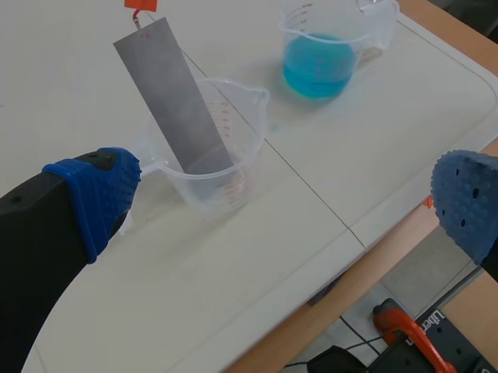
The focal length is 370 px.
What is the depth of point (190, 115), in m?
0.307
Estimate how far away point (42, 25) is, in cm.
46.1
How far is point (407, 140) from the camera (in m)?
0.374
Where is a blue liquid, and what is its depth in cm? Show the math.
Pixel: (318, 67)
Edges: (284, 62), (351, 74)
Size in the image = sqrt((351 - 284)^2 + (74 - 62)^2) = 68 px
Real size: about 7.0 cm
Distance from the camera = focal length * real size / size in the image = 370 * 7.0 / 68 = 38.1 cm
